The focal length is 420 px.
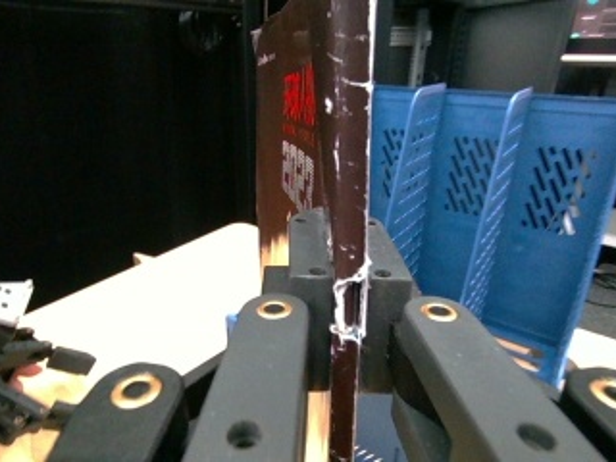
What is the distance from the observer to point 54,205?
1.228 meters

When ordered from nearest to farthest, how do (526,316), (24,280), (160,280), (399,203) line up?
1. (399,203)
2. (526,316)
3. (160,280)
4. (24,280)

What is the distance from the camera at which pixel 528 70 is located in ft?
5.040

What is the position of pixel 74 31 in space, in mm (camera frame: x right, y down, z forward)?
(-649, -553, 1136)

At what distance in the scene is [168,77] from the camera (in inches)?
54.85

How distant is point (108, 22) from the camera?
47.15 inches

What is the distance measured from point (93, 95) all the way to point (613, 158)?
128.6 centimetres

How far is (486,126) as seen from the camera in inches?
17.08

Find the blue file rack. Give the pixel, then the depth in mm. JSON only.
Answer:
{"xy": [516, 193], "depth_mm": 436}

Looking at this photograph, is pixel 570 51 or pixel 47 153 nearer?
pixel 47 153

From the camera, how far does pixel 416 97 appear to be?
0.387m

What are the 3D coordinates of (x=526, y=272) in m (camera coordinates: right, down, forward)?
(0.236, 0.045, 0.457)

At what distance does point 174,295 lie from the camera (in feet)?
1.829

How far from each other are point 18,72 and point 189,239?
2.650 feet

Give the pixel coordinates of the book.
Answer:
[351,145]

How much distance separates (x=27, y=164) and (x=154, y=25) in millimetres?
576

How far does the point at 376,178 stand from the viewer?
521 mm

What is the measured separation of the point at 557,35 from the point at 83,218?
1.679m

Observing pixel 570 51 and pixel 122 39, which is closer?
pixel 122 39
